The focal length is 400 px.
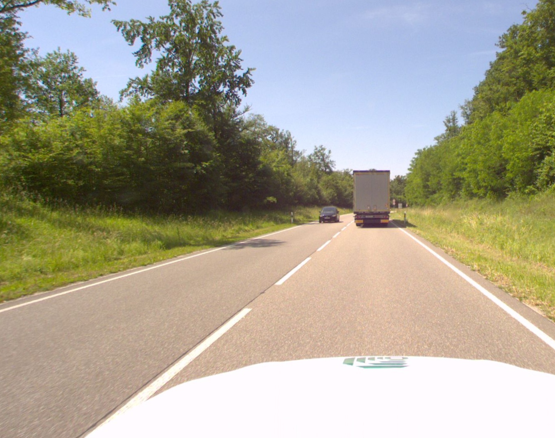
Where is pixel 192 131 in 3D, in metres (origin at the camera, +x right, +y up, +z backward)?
(-5.47, 6.03, -29.61)

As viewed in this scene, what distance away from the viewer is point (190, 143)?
1243 inches

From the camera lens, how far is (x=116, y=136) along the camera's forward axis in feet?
84.1

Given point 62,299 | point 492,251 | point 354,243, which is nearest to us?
point 62,299

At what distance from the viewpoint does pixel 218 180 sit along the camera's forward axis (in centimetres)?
3232

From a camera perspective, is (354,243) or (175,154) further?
(175,154)

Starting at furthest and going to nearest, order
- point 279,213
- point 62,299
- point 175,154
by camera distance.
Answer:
point 279,213 → point 175,154 → point 62,299

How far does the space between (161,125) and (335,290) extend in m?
22.2

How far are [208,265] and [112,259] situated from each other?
157 inches

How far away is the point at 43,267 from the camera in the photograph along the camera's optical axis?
12.0 m

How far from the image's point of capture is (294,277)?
878cm

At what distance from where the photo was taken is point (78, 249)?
14377 mm

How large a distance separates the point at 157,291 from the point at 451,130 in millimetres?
69758

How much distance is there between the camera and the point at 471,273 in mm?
8093

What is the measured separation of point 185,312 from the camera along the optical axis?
6322mm

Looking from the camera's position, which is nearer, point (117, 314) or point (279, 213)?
point (117, 314)

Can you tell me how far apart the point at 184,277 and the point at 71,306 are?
8.53 feet

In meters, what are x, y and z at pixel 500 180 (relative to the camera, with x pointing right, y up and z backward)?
(15.95, 2.69, -25.96)

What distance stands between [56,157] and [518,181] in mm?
24406

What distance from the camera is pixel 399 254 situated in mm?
11990

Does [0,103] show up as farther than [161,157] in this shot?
No

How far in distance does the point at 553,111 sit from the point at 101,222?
23563mm

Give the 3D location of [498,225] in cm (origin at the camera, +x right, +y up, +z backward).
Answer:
(927, -32, -1528)
